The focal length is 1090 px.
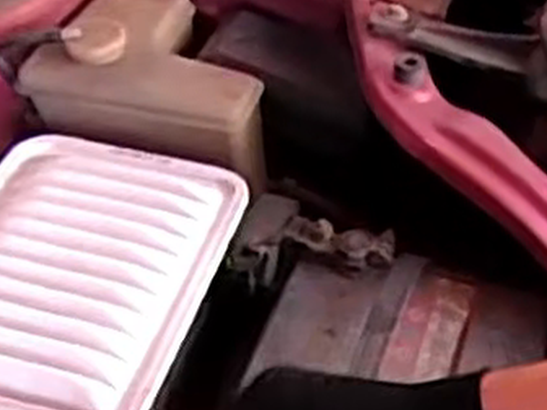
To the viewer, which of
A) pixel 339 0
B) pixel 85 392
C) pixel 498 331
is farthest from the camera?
pixel 339 0

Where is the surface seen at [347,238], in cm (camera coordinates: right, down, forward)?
(4.5, 2.0, 66.9)

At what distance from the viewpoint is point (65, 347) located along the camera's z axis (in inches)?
22.85

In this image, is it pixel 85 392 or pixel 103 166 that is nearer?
pixel 85 392

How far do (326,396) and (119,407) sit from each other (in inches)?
5.08

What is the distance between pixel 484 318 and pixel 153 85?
10.07 inches

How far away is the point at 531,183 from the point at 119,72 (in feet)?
0.88

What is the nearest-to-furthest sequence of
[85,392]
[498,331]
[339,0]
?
[85,392]
[498,331]
[339,0]

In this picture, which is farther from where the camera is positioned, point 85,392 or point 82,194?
point 82,194

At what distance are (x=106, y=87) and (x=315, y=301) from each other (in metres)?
0.19

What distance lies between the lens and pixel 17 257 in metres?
0.62

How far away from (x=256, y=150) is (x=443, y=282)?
152 mm

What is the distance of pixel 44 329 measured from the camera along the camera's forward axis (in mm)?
588

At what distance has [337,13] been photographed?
2.558 feet

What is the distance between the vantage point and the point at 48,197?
651 mm

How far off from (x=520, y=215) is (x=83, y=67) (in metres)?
0.29

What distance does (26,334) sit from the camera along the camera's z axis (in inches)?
22.93

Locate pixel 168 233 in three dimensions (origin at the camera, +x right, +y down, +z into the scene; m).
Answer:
(-0.062, 0.017, 0.650)

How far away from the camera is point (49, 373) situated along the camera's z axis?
57.0cm

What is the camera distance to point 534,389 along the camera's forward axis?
45.7cm

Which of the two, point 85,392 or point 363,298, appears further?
point 363,298

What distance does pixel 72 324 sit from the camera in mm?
593

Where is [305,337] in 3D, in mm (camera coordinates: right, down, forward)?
(19, 78, 644)
